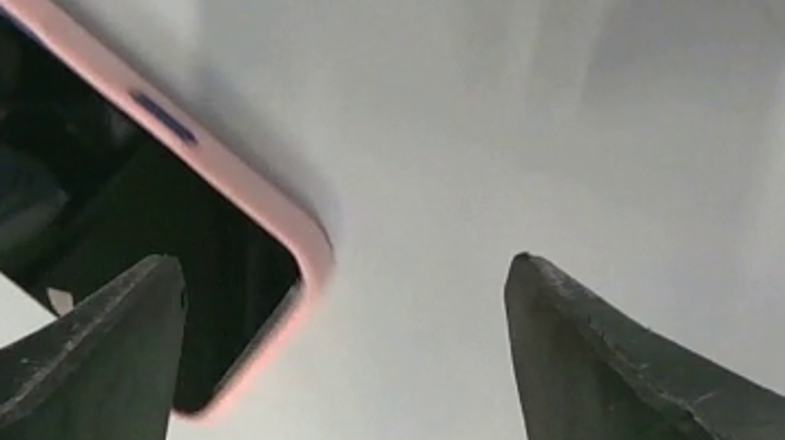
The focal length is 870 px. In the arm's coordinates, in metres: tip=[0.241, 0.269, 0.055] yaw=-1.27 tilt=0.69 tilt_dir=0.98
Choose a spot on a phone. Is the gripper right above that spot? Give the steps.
Phone: pixel (47, 155)
Spot straight below the gripper: (433, 197)
Offset right in the picture ≈ -0.096 m
Offset up in the picture ≈ -0.001 m
Picture right, in the arm's axes = (cos(yaw), sin(yaw)) = (cos(-1.27), sin(-1.27)) = (0.296, -0.955)
Picture up, in the arm's axes = (-sin(yaw), cos(yaw)) = (0.955, 0.296)
Move = offset right × picture right + offset up × picture up = -0.096 × (0.296, -0.955) + (-0.001) × (0.955, 0.296) = (-0.029, 0.091) m
Target = tip + move = (0.241, 0.269) + (-0.029, 0.091) = (0.212, 0.360) m
Distance to move = √((-0.029)² + 0.091²) = 0.096 m
Lined up (within 0.02 m)? 0.096 ≥ 0.02, so no
